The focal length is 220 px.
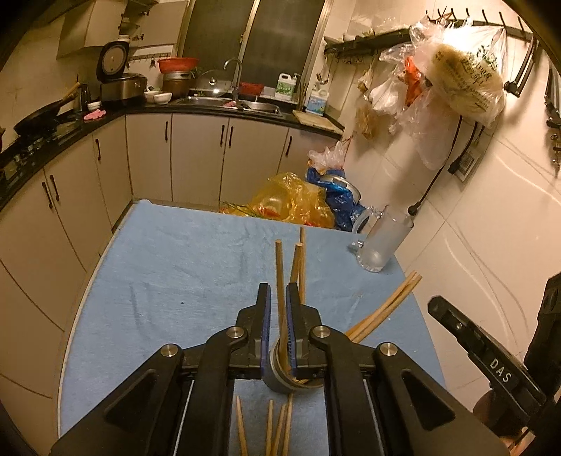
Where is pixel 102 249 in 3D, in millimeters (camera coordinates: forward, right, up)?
(1039, -1133, -103)

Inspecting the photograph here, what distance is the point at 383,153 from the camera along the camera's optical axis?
2.717 ft

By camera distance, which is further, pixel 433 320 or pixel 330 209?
pixel 330 209

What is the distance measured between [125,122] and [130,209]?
680 millimetres

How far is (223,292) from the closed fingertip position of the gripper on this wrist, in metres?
0.25

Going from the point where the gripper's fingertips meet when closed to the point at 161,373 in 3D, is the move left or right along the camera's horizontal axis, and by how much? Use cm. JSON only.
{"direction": "left", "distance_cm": 3.9}

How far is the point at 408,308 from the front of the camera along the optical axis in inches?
16.67

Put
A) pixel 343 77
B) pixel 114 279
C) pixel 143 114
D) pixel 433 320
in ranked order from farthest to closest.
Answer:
pixel 343 77 > pixel 143 114 > pixel 433 320 > pixel 114 279

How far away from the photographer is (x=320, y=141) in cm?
126.6

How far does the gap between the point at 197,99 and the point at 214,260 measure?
1.46m

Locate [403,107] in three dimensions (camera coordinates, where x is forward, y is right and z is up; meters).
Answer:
(0.626, 0.480, 0.485)

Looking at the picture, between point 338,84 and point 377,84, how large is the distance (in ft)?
1.82

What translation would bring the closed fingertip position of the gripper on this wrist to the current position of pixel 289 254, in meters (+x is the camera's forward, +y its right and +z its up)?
(0.333, 0.023, -0.011)

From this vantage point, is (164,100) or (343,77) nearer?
(164,100)

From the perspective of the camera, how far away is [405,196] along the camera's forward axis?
69.2 centimetres

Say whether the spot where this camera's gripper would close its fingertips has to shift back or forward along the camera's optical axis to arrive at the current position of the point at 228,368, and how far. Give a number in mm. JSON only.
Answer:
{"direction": "back", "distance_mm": 70}

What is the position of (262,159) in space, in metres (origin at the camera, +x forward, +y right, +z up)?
(1.334, -0.110, 0.481)

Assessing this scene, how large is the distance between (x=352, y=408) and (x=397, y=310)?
46.2 centimetres

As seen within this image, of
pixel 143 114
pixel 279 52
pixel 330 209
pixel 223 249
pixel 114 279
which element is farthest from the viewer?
pixel 279 52

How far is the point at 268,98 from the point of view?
150.8 cm

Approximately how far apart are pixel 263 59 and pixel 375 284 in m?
1.82

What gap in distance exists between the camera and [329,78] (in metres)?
1.34

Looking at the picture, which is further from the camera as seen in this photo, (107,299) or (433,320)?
(433,320)

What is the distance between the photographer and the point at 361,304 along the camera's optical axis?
0.41m

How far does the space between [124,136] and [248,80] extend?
108.1cm

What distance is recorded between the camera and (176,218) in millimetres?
454

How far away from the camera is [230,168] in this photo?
4.478 ft
